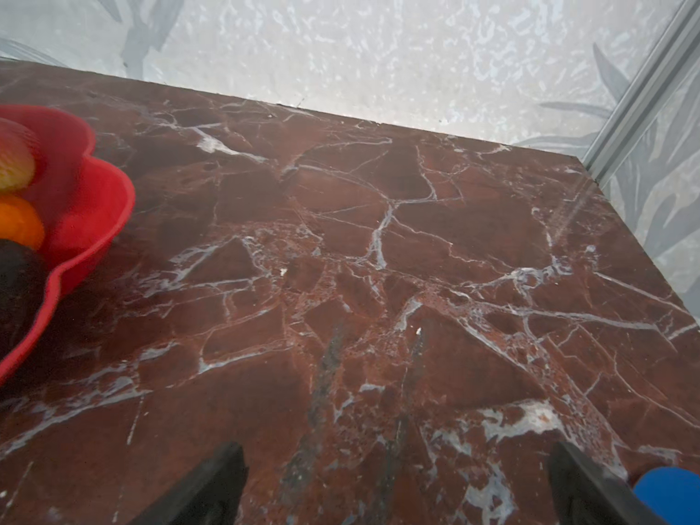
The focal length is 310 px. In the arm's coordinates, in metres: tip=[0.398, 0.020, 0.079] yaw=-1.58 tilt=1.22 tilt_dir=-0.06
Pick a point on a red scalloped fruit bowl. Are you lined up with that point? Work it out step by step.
Red scalloped fruit bowl: at (81, 192)
Spot straight below the gripper: (366, 501)
Error right in the image ≈ -0.181 m
Error up in the image ≈ 0.134 m
Image right, in the arm's axes = (cos(yaw), sin(yaw)) = (cos(-1.58), sin(-1.58)) = (-0.009, -1.000)
Image up, in the arm's axes = (-sin(yaw), cos(yaw)) = (1.000, -0.009)
Move = error right × image right + error up × image up = -0.181 × (-0.009, -1.000) + 0.134 × (1.000, -0.009) = (0.136, 0.180) m
Target = tip + move = (0.398, 0.020) + (0.136, 0.180) = (0.534, 0.200) m
Length of the move = √(0.136² + 0.180²) = 0.226 m
Lined up (within 0.02 m)? 0.226 ≥ 0.02, so no
